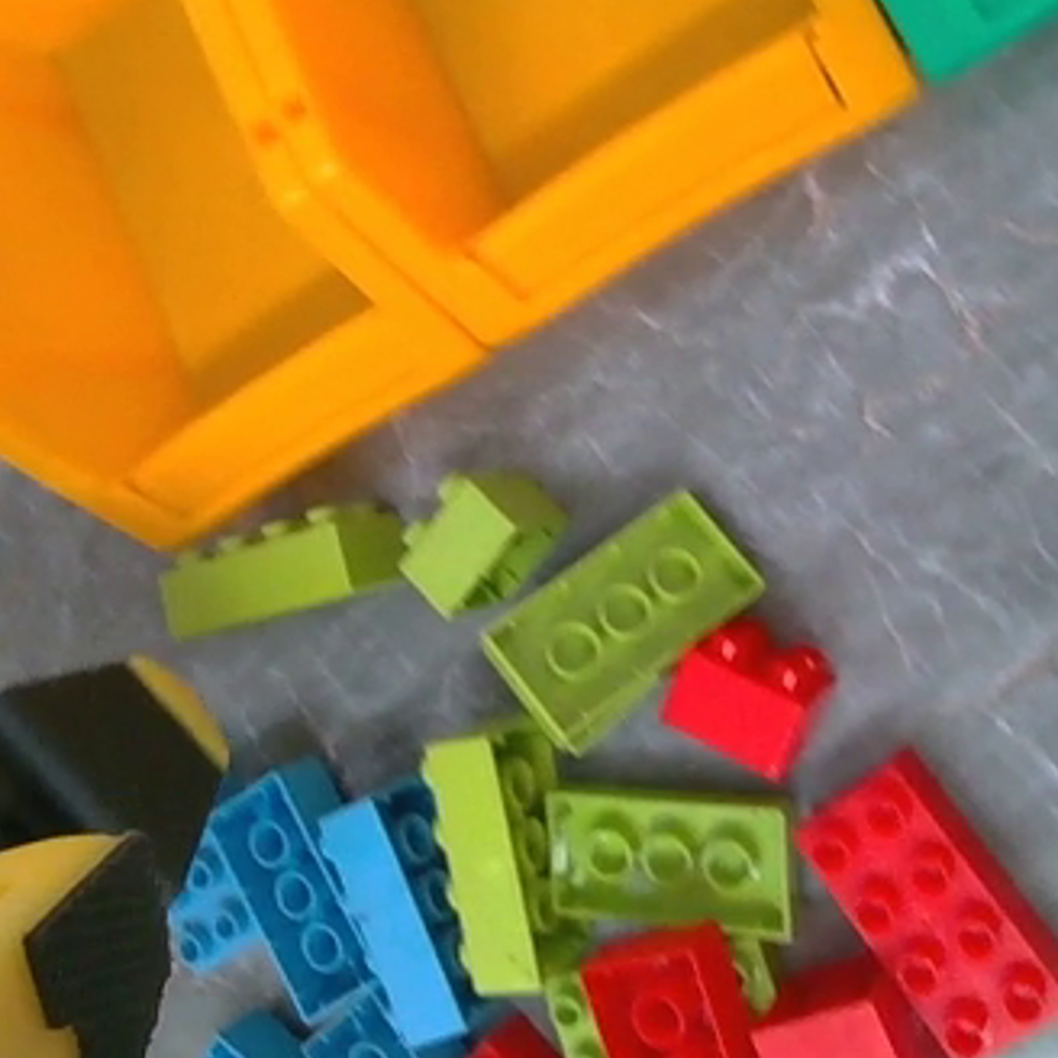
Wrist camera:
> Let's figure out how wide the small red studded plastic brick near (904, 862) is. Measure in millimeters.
~35 mm
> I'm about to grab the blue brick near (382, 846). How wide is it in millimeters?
~25 mm
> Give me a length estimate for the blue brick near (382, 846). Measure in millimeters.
~64 mm
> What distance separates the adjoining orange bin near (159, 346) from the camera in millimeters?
~382 mm
